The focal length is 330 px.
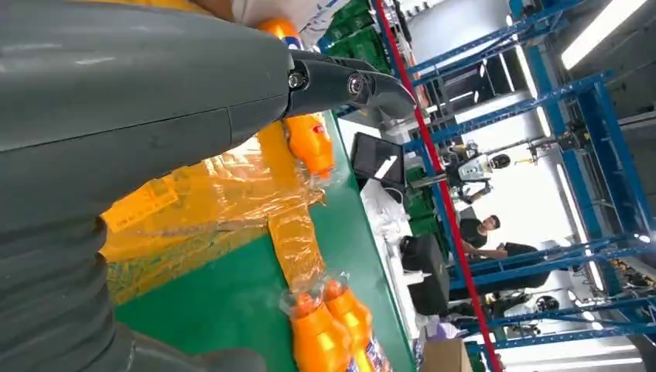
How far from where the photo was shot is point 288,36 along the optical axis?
0.547 m
